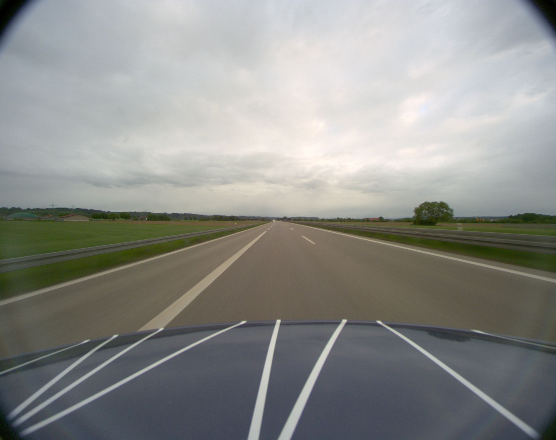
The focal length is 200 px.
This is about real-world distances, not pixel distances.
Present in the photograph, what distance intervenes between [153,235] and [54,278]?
873 inches

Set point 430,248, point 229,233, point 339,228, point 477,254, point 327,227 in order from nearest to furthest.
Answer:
1. point 477,254
2. point 430,248
3. point 229,233
4. point 339,228
5. point 327,227

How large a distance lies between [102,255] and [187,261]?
9.35ft

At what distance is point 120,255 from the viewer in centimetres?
855

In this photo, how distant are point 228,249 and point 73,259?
639 centimetres

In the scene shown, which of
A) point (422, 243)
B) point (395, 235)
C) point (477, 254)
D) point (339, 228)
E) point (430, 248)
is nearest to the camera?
point (477, 254)

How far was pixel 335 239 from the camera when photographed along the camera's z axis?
15327 mm

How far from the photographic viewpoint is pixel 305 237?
57.1 ft

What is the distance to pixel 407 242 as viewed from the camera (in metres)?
11.8

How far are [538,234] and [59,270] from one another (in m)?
33.0

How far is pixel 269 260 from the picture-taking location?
816 cm

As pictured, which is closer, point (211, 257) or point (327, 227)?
point (211, 257)

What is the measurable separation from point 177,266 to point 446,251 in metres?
11.5

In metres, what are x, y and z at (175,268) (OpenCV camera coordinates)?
(-3.78, 1.69, 7.12)

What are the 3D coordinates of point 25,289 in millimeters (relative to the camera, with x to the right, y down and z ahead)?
(-6471, 1701, 4979)

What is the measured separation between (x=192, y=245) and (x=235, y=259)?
21.6 ft

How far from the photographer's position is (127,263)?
26.0 feet

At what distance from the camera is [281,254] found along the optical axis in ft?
31.0

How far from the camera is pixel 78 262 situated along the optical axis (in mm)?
6235

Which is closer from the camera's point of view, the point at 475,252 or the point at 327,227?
the point at 475,252

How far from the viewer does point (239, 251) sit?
10571 mm

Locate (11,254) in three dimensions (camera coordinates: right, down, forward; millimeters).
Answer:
(-15523, 1895, 11305)

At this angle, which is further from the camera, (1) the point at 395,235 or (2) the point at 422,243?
(1) the point at 395,235
